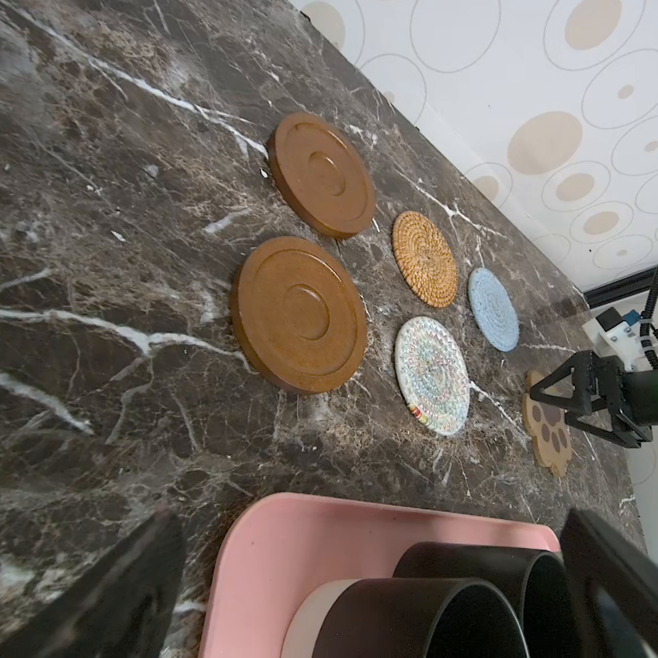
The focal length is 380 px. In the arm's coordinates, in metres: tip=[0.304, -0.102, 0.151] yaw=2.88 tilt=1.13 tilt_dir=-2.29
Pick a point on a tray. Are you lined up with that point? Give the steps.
Tray: pixel (301, 542)
Spot straight below the gripper: (166, 534)
Offset right in the picture ≈ 0.076 m
Offset up in the picture ≈ -0.005 m
Picture right, in the arm's axes = (cos(yaw), sin(yaw)) = (cos(2.88), sin(2.88)) = (-0.966, 0.259)
Picture up, in the arm's axes = (-sin(yaw), cos(yaw)) = (-0.259, -0.966)
Move = offset right · picture right + offset up · picture up = 0.076 · (-0.966, 0.259) + (-0.005) · (-0.259, -0.966) = (-0.072, 0.025) m
New position = tip + move = (0.304, -0.102) + (-0.072, 0.025) = (0.232, -0.077) m
Distance to move = √((-0.072)² + 0.025²) = 0.076 m
Lined up (within 0.02 m)? 0.076 ≥ 0.02, so no
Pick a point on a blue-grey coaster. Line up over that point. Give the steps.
Blue-grey coaster: pixel (491, 305)
Spot straight below the gripper: (166, 534)
Offset right in the picture ≈ 0.334 m
Offset up in the picture ≈ 0.238 m
Picture right, in the arm's axes = (cos(yaw), sin(yaw)) = (cos(2.88), sin(2.88)) = (-0.966, 0.259)
Picture up, in the arm's axes = (-sin(yaw), cos(yaw)) = (-0.259, -0.966)
Move = offset right · picture right + offset up · picture up = 0.334 · (-0.966, 0.259) + 0.238 · (-0.259, -0.966) = (-0.384, -0.143) m
New position = tip + move = (0.304, -0.102) + (-0.384, -0.143) = (-0.080, -0.245) m
Distance to move = √((-0.384)² + (-0.143)²) = 0.410 m
Lined up already (within 0.02 m)? 0.410 ≥ 0.02, so no
